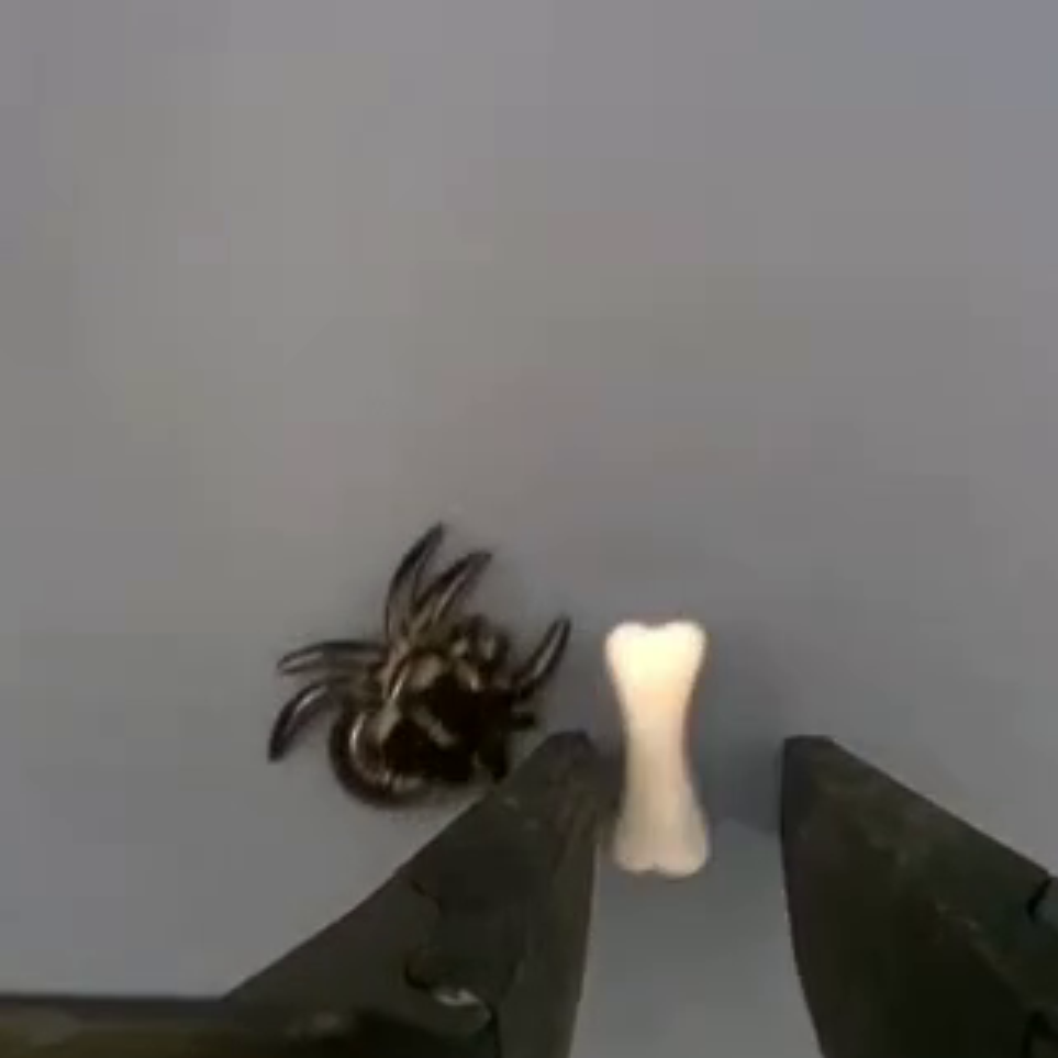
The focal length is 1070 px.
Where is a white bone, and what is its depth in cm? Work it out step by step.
Position in the image: (654, 654)
Opposite edges: (654, 628), (658, 872)
Span in pixels = sqrt((658 - 654)^2 + (872 - 628)^2) = 244 px
Actual span ≈ 2.5 cm
Distance = focal length * actual span / span in pixels = 1070 * 2.5 / 244 = 11.0 cm
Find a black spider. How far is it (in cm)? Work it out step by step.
Position in the image: (426, 693)
Opposite edges: (356, 794), (477, 552)
Span in pixels = sqrt((477 - 356)^2 + (794 - 552)^2) = 271 px
Actual span ≈ 2.7 cm
Distance = focal length * actual span / span in pixels = 1070 * 2.7 / 271 = 10.7 cm
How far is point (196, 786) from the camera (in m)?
0.11
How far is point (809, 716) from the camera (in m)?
0.11
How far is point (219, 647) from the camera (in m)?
0.11
